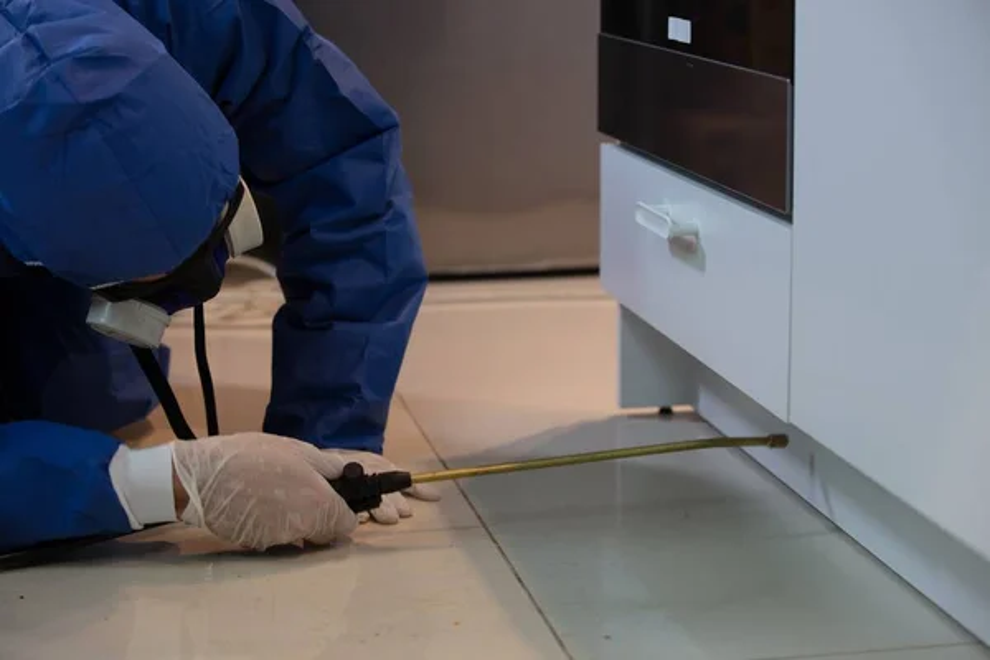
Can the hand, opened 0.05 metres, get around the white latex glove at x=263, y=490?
no
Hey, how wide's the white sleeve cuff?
approx. 0.06 metres
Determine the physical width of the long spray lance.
approx. 0.01 metres
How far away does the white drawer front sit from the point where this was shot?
approx. 2.11 metres
